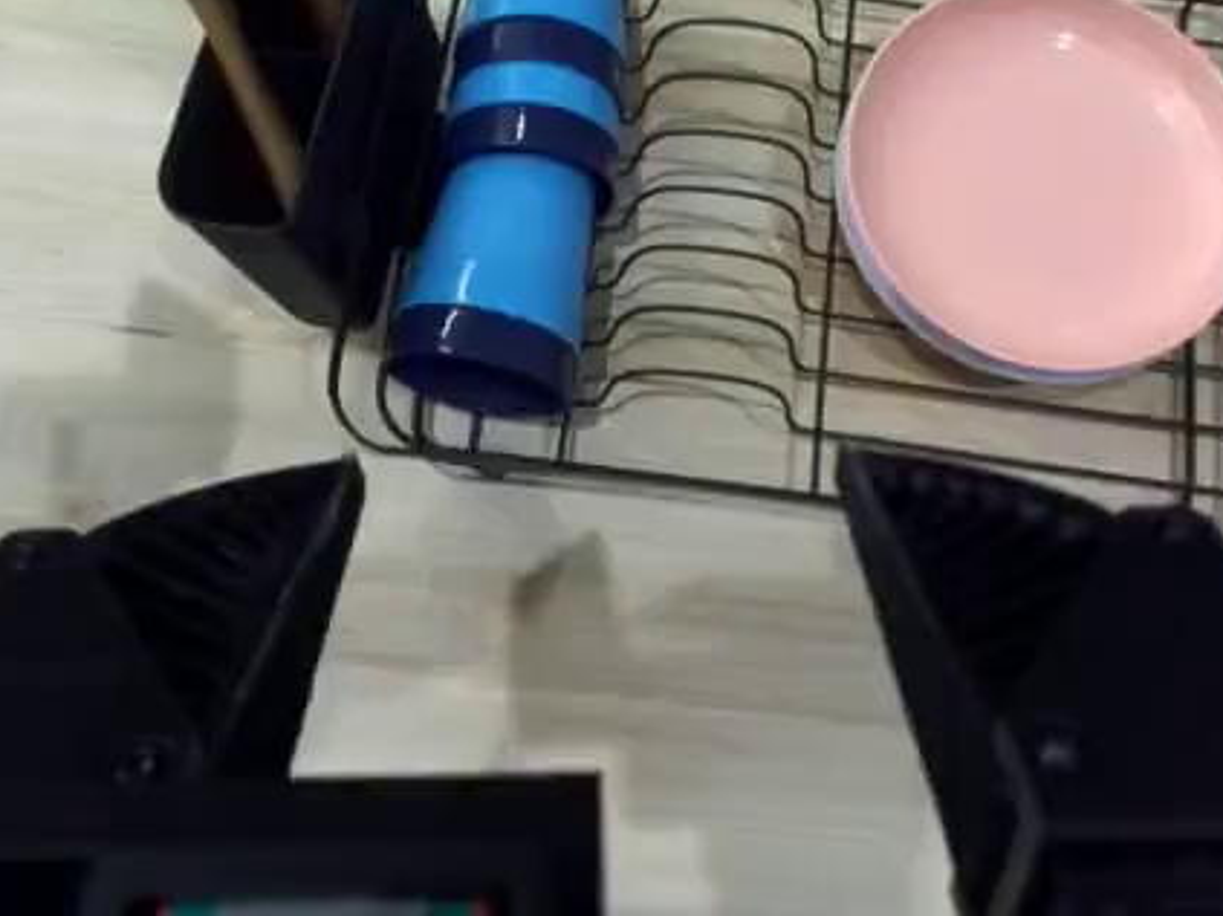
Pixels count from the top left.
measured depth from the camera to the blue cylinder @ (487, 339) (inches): 15
